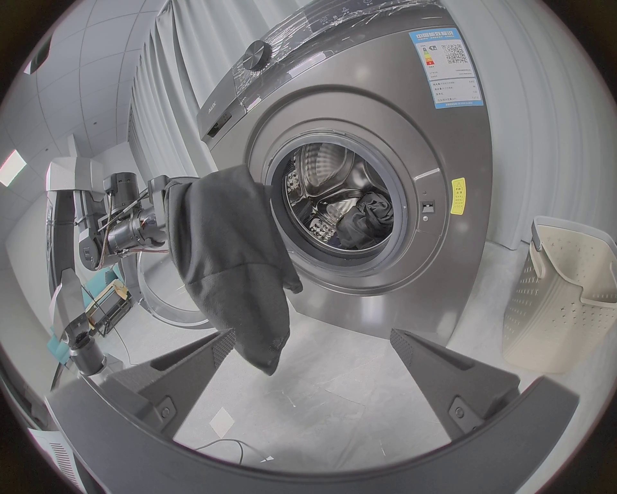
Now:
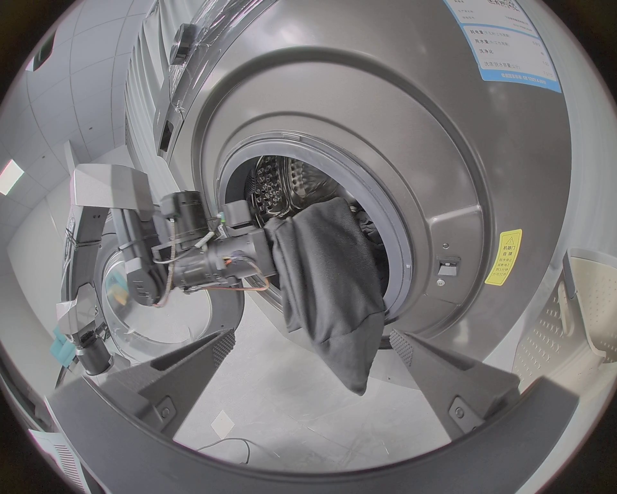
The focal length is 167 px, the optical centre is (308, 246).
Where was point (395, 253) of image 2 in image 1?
[396, 200]
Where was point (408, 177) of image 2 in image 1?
[401, 155]
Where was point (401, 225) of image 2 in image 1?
[399, 182]
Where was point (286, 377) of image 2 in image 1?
[299, 348]
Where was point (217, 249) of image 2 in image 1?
moved
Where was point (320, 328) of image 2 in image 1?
moved
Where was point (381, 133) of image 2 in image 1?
[388, 133]
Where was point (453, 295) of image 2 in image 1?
[435, 229]
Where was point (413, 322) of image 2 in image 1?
[412, 257]
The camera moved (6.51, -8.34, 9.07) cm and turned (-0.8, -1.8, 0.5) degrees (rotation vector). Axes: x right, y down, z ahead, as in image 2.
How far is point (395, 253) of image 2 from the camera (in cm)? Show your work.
Match in image 1: (396, 200)
Lens distortion: too large to triangulate
Depth ~ 14.3 cm
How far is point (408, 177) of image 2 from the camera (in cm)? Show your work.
Match in image 1: (401, 155)
Lens distortion: too large to triangulate
Depth ~ 10.2 cm
